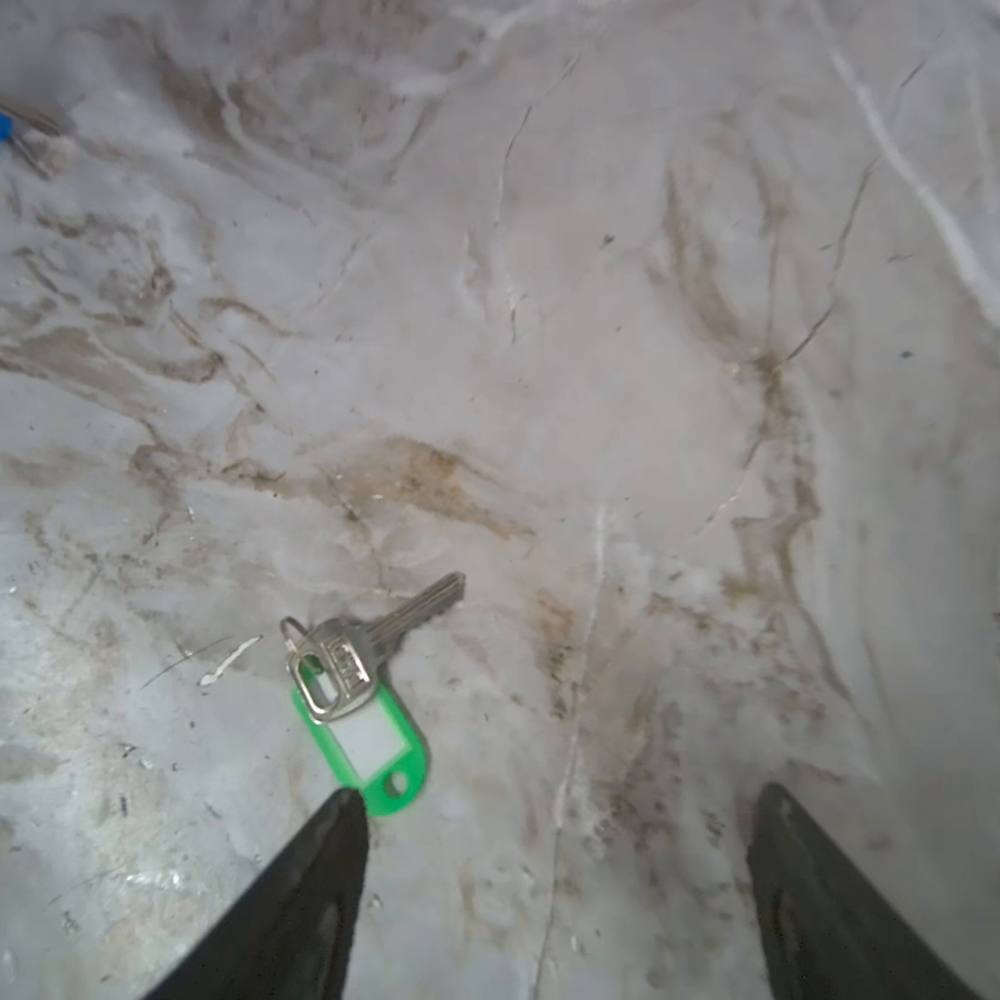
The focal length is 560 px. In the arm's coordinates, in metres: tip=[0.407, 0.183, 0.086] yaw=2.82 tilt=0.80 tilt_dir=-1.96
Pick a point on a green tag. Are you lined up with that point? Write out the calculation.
Green tag: pixel (373, 752)
Where the gripper would land, going straight down: (535, 769)
Error right in the image ≈ -0.045 m
Error up in the image ≈ 0.005 m
Image right, in the arm's axes = (cos(yaw), sin(yaw)) = (cos(2.82), sin(2.82)) = (-0.949, 0.316)
Image up, in the arm's axes = (-sin(yaw), cos(yaw)) = (-0.316, -0.949)
Move = error right * image right + error up * image up = -0.045 * (-0.949, 0.316) + 0.005 * (-0.316, -0.949) = (0.041, -0.019) m
Goal = tip + move = (0.407, 0.183) + (0.041, -0.019) = (0.448, 0.164) m
Distance to move = sqrt(0.041^2 + (-0.019)^2) = 0.045 m
Lined up (within 0.02 m)? 0.045 >= 0.02, so no
